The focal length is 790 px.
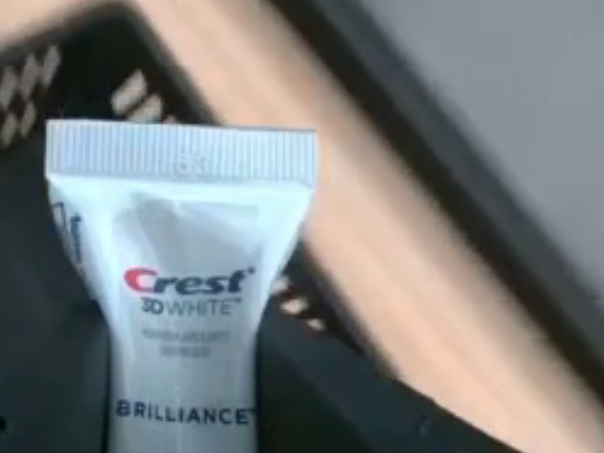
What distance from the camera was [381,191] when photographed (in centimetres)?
30.4

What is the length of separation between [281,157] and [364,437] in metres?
0.05

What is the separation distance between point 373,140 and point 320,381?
232 mm

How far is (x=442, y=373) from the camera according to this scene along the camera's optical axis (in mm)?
297

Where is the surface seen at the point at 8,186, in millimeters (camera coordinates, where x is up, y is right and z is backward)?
(11, -81, -209)

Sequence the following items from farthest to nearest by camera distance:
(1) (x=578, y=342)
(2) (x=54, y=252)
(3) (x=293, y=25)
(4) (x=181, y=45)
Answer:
(1) (x=578, y=342)
(3) (x=293, y=25)
(4) (x=181, y=45)
(2) (x=54, y=252)

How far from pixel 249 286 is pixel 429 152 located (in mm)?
214

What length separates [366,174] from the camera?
11.91 inches

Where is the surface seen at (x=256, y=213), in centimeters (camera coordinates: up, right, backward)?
(0.2, -0.6, -10.7)

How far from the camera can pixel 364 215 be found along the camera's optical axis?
296 mm

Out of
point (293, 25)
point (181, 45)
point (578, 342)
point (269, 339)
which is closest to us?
point (269, 339)

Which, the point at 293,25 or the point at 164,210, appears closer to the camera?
the point at 164,210

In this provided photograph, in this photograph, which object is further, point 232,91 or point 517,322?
point 517,322

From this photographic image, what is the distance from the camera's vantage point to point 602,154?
1830 mm

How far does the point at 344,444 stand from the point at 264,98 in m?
0.22

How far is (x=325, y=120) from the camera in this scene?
29.7cm

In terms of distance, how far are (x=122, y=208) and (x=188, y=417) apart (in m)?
0.03

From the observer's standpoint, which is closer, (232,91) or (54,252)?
(54,252)

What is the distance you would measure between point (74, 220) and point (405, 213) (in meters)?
0.22

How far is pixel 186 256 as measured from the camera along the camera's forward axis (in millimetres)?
102

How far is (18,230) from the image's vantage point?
0.21 meters

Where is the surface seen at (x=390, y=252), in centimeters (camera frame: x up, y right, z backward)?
(-0.9, 3.0, -29.9)

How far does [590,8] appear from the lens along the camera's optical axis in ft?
6.44
